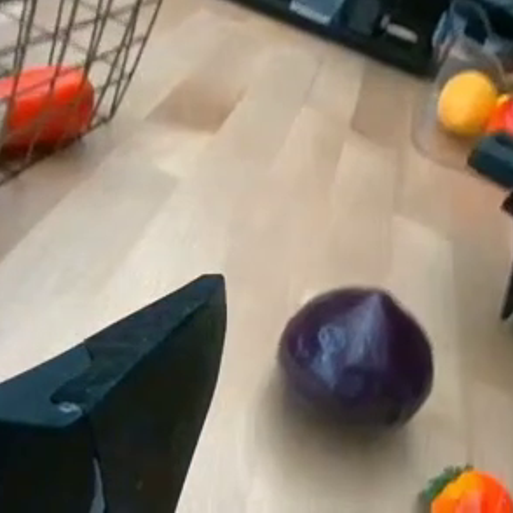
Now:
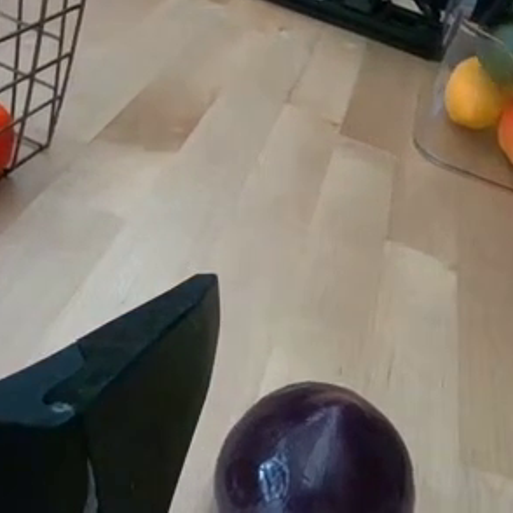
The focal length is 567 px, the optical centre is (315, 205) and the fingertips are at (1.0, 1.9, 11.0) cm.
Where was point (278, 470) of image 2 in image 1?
[334, 334]
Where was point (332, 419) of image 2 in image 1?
[374, 305]
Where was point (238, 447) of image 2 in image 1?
[302, 320]
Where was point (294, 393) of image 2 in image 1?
[340, 291]
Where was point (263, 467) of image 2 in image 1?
[323, 331]
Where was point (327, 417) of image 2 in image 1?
[370, 303]
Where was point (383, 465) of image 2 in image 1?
[413, 344]
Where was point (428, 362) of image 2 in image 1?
[432, 303]
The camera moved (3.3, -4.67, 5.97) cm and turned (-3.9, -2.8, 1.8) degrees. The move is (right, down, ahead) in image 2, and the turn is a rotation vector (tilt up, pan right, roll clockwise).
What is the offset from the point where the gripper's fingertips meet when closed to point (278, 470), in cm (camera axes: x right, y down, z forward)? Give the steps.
In image 1: (334, 334)
Lens distortion: small
With the camera's turn undone = (334, 334) rotated by (3.9, 2.8, -1.8) degrees = (365, 293)
Disparity in y = 293 − 470 = -177 px
Pixels from centre = 293 − 205 = 88 px
Depth = (focal length × move down − pixels from centre × move ahead) / disparity = (567 × (-4.67) − 88 × 5.97) / (-177) = (-2647.89 − 525.36) / (-177) = -3173.25 / (-177) = 17.9 cm
Right of the camera = (x − centre x) × depth / focal length = (278 − 315) × 17.9 / 567 = -1.2 cm
Down from the camera = (y − centre y) × depth / focal length = (470 − 205) × 17.9 / 567 = 8.4 cm
Offset = (right, down, depth) − fingertips = (-1.2, 8.4, 17.9) − (1.0, 1.9, 11.0) = (-2.2, 6.5, 6.9) cm
Between the fingers? no
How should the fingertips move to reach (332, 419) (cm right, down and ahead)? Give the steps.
In image 1: (374, 305)
Lens distortion: small
With the camera's turn undone = (374, 305) rotated by (3.9, 2.8, -1.8) degrees = (404, 264)
Disparity in y = 264 − 419 = -155 px
Pixels from centre = 264 − 205 = 59 px
Depth = (focal length × move down − pixels from centre × move ahead) / disparity = (567 × (-4.67) − 59 × 5.97) / (-155) = (-2647.89 − 352.23) / (-155) = -3000.12 / (-155) = 19.4 cm
Right of the camera = (x − centre x) × depth / focal length = (332 − 315) × 19.4 / 567 = 0.6 cm
Down from the camera = (y − centre y) × depth / focal length = (419 − 205) × 19.4 / 567 = 7.3 cm
Offset = (right, down, depth) − fingertips = (0.6, 7.3, 19.4) − (1.0, 1.9, 11.0) = (-0.4, 5.4, 8.4) cm
Between the fingers? no
